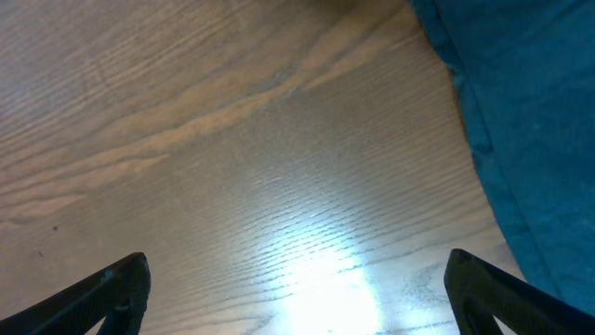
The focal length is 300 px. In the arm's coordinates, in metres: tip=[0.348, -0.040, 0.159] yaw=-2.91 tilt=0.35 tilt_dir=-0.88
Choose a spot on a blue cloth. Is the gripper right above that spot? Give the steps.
Blue cloth: pixel (513, 45)
Where the gripper would land: (327, 183)
Error right in the image ≈ 0.132 m
Error up in the image ≈ 0.108 m
Image right, in the arm's axes = (cos(yaw), sin(yaw)) = (cos(-2.91), sin(-2.91)) = (-0.973, -0.230)
Image up, in the arm's axes = (-sin(yaw), cos(yaw)) = (0.230, -0.973)
Move = error right * image right + error up * image up = 0.132 * (-0.973, -0.230) + 0.108 * (0.230, -0.973) = (-0.104, -0.135) m
Target = tip + move = (0.348, -0.040) + (-0.104, -0.135) = (0.244, -0.175) m
Length of the move = sqrt((-0.104)^2 + (-0.135)^2) = 0.170 m
Lined up (within 0.02 m)? 0.170 >= 0.02, so no
